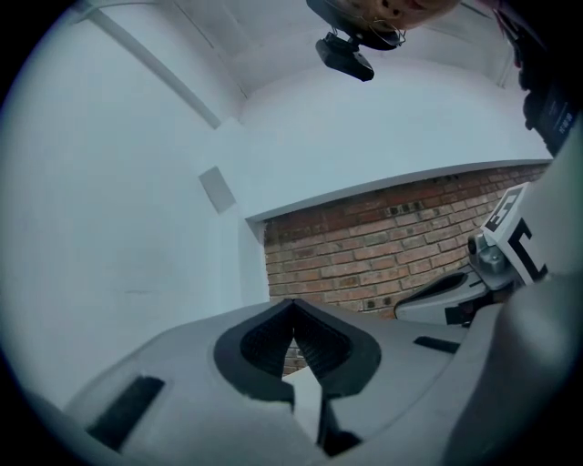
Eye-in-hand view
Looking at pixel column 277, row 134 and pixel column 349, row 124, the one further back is pixel column 277, row 134.
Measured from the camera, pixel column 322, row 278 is 0.647 meters away.
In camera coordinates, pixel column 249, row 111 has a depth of 1.040 meters.
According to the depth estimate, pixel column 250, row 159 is 0.809 meters from the camera.
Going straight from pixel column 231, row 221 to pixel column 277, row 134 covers 0.638 meters.
